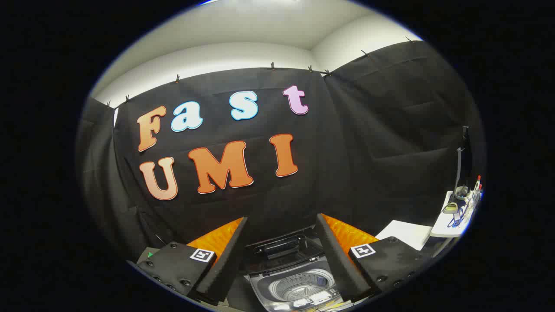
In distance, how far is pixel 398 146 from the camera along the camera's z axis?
0.74m

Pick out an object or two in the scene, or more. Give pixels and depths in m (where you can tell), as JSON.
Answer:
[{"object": "glass jar", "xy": [461, 193]}, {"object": "black cloth wall", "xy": [355, 143], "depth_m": 1.022}, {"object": "white wall", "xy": [243, 54]}, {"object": "white tray", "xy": [446, 225]}, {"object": "white sheet", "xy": [405, 234]}]

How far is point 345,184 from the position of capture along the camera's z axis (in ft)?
3.66

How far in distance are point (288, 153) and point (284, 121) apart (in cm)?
27.0

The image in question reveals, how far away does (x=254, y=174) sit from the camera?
3.013 ft

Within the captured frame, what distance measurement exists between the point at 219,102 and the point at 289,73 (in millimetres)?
683

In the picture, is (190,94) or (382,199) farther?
(382,199)

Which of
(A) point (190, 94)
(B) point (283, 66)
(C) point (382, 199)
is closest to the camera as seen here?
(A) point (190, 94)

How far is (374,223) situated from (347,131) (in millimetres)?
986

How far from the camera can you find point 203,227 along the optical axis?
81.4 centimetres

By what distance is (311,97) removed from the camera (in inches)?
42.11

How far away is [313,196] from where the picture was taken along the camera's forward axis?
105.1 cm

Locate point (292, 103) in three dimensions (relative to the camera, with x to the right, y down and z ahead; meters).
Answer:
(0.086, -0.523, 1.010)

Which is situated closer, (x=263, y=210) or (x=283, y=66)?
(x=263, y=210)

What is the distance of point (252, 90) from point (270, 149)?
534mm

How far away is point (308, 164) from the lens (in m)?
1.04

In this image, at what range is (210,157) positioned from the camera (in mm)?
831

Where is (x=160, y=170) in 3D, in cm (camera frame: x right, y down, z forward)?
(-82.8, 6.5, 71.1)
